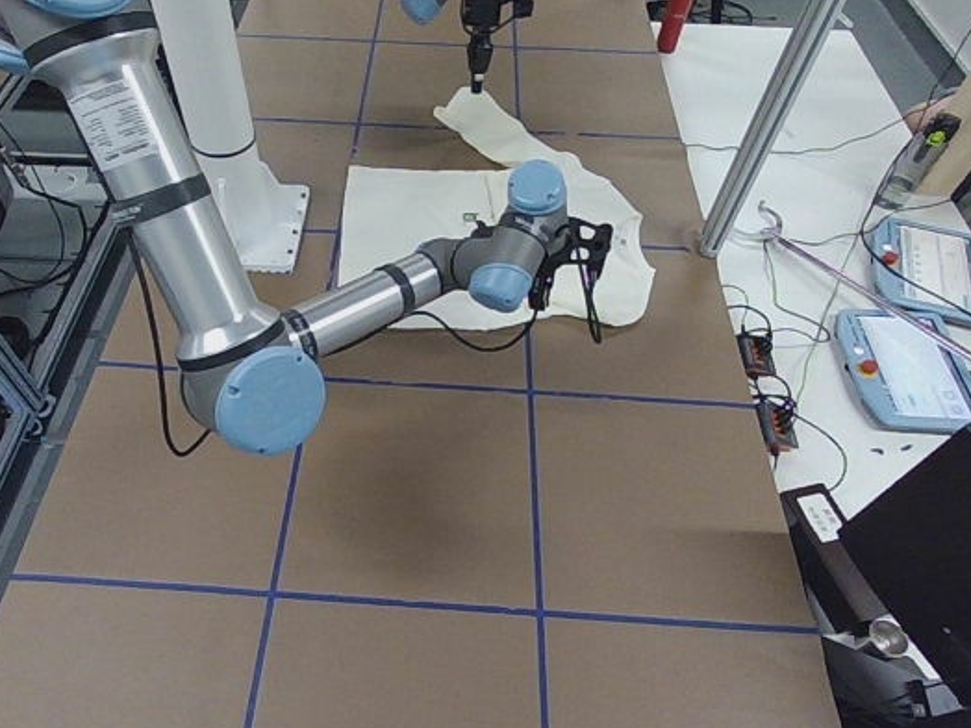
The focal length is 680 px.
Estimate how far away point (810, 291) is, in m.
1.53
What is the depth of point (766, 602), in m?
1.02
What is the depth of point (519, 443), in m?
1.18
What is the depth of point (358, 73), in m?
1.86
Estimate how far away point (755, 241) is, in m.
1.63
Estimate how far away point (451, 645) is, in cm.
98.1
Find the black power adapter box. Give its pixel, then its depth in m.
(816, 525), 1.128 m
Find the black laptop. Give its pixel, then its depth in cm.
(914, 680), 101.3 cm
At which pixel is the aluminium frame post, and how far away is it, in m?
(805, 50), 1.072 m
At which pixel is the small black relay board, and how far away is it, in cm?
(756, 351), 138.1 cm
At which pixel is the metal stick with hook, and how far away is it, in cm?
(777, 232), 163.7 cm
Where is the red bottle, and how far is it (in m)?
(682, 0), 1.981 m
